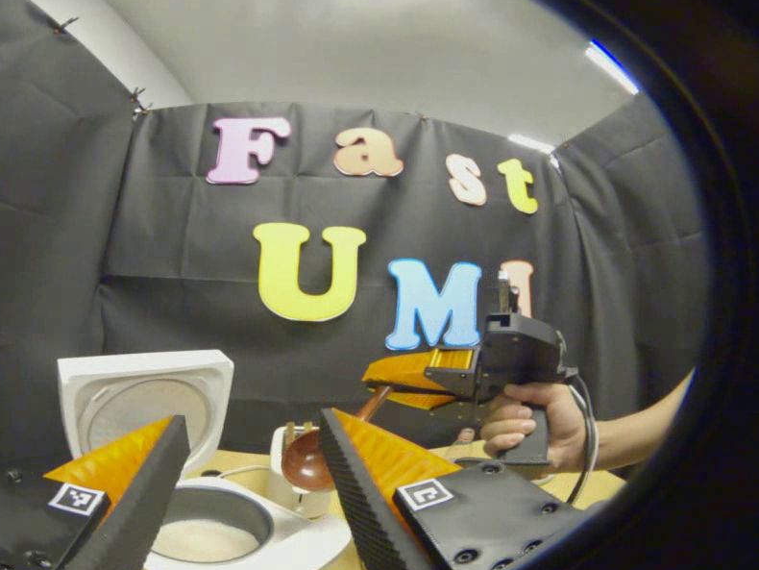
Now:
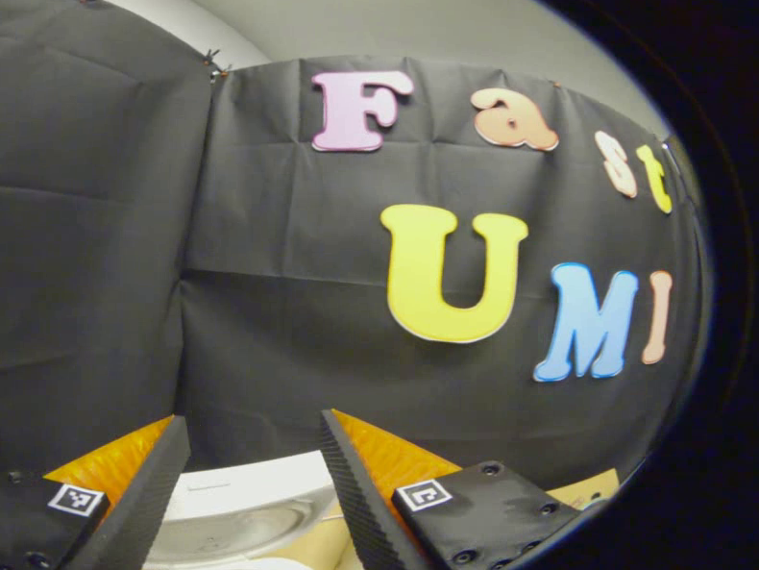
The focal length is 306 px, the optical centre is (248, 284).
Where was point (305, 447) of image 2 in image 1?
hidden
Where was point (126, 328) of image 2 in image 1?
[60, 318]
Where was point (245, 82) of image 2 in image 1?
[161, 122]
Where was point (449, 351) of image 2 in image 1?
[312, 328]
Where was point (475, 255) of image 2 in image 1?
[325, 257]
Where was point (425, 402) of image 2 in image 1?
[298, 368]
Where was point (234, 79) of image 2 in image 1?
[153, 118]
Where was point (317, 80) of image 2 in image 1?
[217, 124]
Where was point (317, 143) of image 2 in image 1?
[209, 177]
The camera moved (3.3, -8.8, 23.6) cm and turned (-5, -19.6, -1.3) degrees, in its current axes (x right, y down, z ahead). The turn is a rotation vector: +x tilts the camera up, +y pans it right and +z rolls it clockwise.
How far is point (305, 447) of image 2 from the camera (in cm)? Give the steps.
In image 1: hidden, so can't triangulate
Depth by eye ≈ 67.6 cm
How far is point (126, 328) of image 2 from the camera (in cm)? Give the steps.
In image 1: (60, 318)
Lens distortion: too large to triangulate
Depth by eye ≈ 68.6 cm
